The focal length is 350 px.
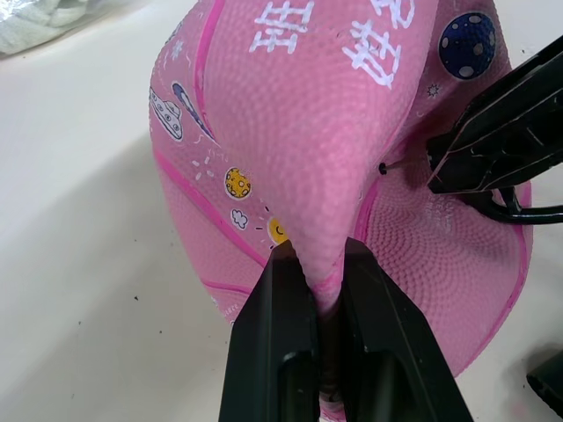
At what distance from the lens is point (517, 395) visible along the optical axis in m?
0.169

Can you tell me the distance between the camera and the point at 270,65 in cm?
7.1

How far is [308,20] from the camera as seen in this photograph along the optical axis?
0.072 meters

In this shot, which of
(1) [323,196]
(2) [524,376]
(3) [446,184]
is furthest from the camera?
(2) [524,376]

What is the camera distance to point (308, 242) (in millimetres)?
63

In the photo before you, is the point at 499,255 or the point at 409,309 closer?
the point at 409,309

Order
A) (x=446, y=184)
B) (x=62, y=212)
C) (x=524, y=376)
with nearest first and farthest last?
1. (x=446, y=184)
2. (x=524, y=376)
3. (x=62, y=212)

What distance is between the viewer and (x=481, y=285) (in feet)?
0.391

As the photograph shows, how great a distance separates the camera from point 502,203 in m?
0.137

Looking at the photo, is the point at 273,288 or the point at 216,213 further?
the point at 216,213

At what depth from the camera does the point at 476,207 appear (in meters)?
0.134

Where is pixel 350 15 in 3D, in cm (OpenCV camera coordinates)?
(1.4, -4.1, 7.2)

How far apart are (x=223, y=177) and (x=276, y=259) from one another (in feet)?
0.181

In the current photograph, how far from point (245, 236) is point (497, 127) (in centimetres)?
8.9

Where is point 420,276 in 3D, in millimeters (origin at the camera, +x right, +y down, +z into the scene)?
(44, 21, 110)

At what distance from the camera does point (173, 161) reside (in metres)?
0.132

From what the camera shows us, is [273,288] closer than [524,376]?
Yes

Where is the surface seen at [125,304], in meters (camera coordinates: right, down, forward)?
(-0.096, 0.057, 0.209)

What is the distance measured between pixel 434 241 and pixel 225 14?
10.1 cm

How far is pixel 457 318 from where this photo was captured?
4.35 inches

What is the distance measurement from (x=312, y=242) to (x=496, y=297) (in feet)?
0.318

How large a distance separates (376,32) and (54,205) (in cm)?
25.7

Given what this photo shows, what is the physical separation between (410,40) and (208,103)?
48mm
